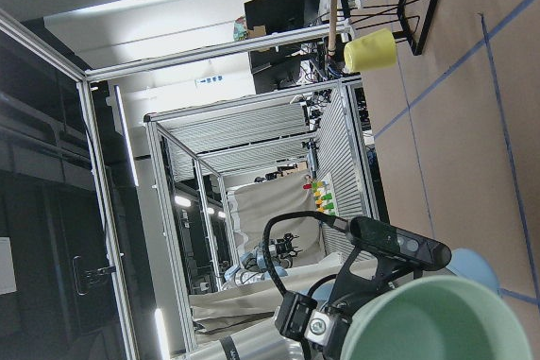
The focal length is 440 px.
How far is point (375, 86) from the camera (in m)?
1.312
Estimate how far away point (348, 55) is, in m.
0.854
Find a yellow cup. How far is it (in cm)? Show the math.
Pixel: (371, 51)
Edges: (343, 55), (394, 45)
Span in pixels = √((394 - 343)² + (55 - 45)²) = 52 px
Physical span ≈ 9.7 cm
Depth = focal length × physical span / span in pixels = 440 × 9.7 / 52 = 82.1 cm
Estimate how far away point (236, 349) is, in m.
0.643
